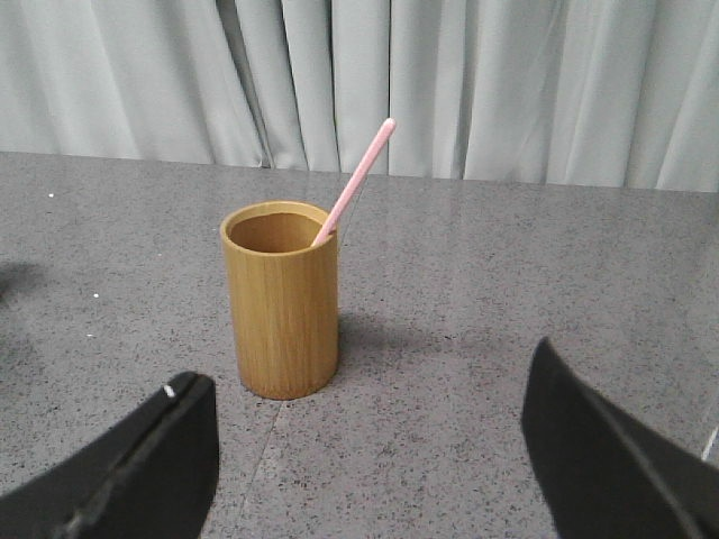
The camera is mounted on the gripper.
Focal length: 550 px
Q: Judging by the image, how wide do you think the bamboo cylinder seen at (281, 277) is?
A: 7.5 cm
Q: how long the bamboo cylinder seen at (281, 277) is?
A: 15.0 cm
